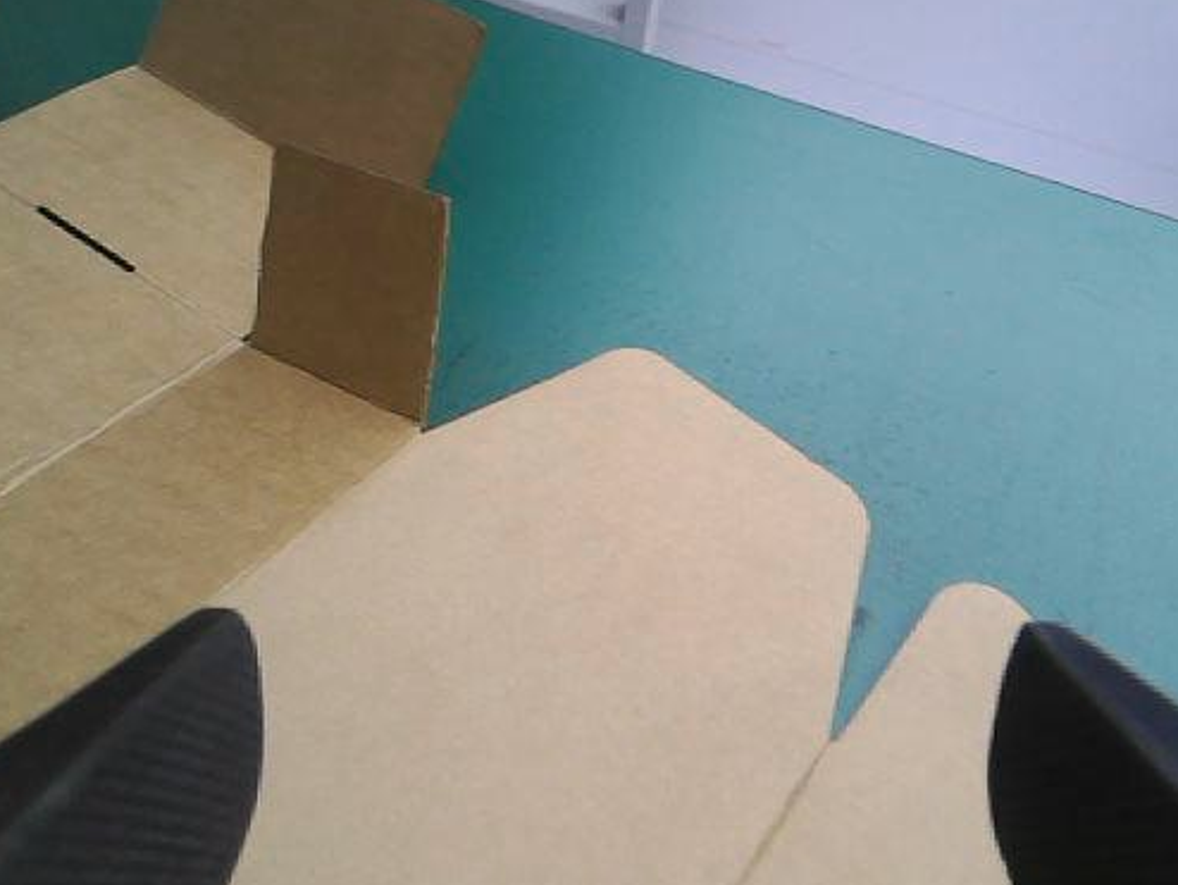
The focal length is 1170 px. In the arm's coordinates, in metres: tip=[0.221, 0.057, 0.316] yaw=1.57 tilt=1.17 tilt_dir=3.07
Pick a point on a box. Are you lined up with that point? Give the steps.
Box: at (523, 659)
Spot straight below the gripper: below the image
Offset right in the image: about 0.004 m
Offset up in the image: about 0.154 m
Image right, in the arm's axes = (cos(yaw), sin(yaw)) = (cos(1.57), sin(1.57)) = (0.001, 1.000)
Image up, in the arm's axes = (-sin(yaw), cos(yaw)) = (-1.000, 0.001)
Move = offset right * image right + offset up * image up = 0.004 * (0.001, 1.000) + 0.154 * (-1.000, 0.001) = (-0.154, 0.004) m
Goal = tip + move = (0.221, 0.057) + (-0.154, 0.004) = (0.067, 0.061) m
Distance to move = sqrt((-0.154)^2 + 0.004^2) = 0.154 m
Lined up (within 0.02 m)? 0.154 >= 0.02, so no
